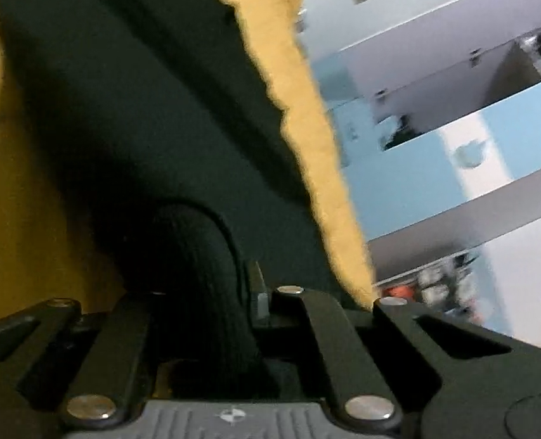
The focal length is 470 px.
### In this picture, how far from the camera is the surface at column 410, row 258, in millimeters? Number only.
2336

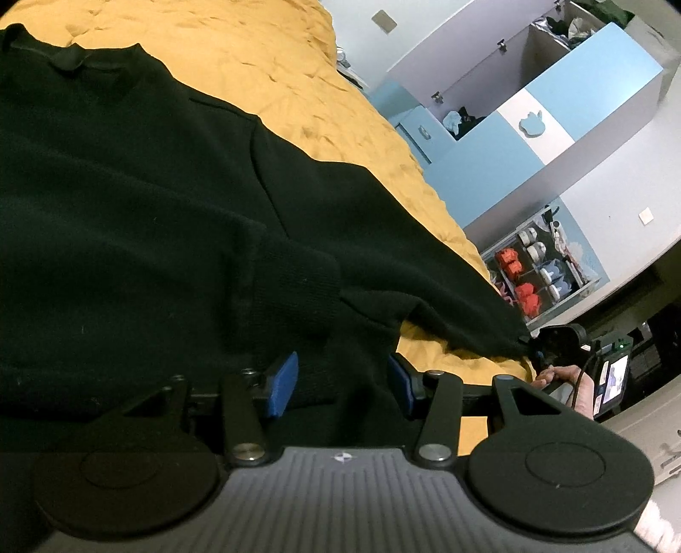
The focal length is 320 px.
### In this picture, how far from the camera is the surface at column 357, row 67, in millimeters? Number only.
1693

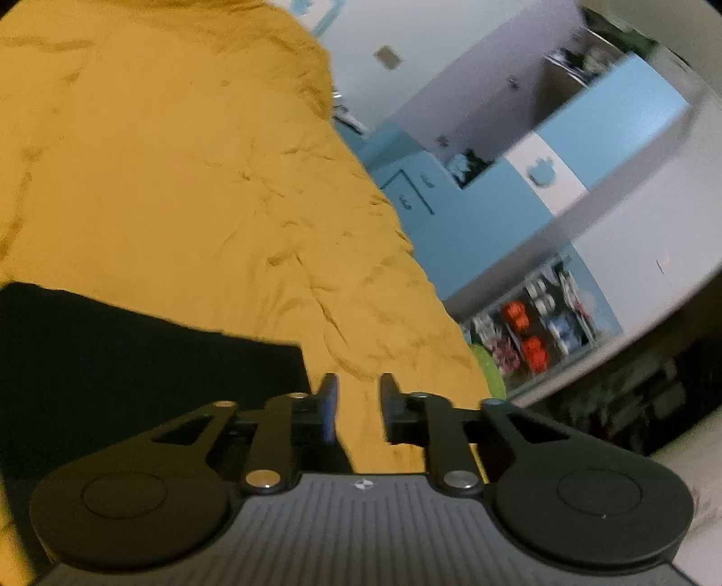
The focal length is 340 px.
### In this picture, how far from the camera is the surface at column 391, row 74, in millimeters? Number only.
1669

